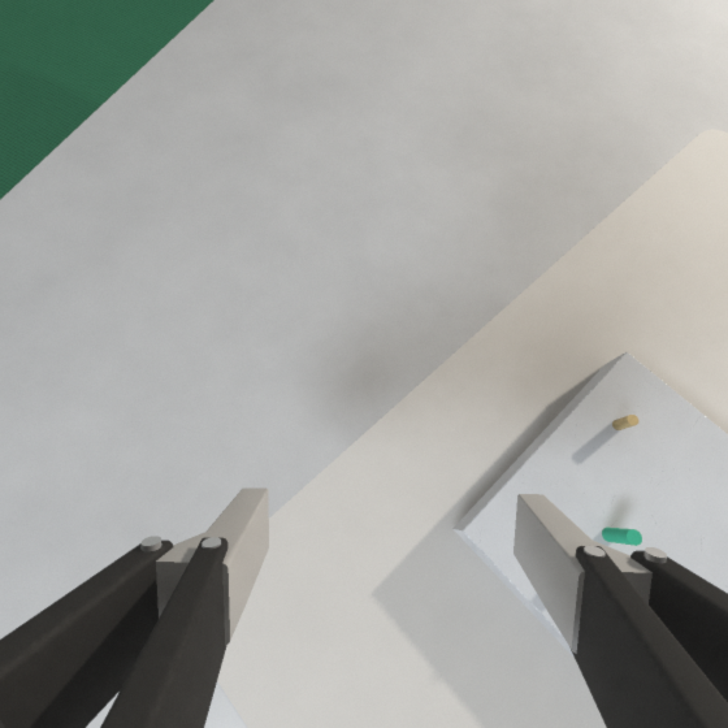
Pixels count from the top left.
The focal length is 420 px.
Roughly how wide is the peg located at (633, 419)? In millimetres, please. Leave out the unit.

6

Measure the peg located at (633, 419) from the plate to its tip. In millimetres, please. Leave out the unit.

14

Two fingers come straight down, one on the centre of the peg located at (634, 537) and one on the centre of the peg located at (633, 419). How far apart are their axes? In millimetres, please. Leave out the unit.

56

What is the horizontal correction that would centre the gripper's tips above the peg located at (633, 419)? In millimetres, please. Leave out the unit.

134

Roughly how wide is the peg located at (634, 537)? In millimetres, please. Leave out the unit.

7

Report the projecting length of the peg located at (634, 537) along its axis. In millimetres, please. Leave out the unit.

21

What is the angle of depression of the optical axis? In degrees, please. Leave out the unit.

71

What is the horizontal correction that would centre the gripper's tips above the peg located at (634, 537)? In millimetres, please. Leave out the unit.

111

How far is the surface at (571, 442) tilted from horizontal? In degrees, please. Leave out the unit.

0

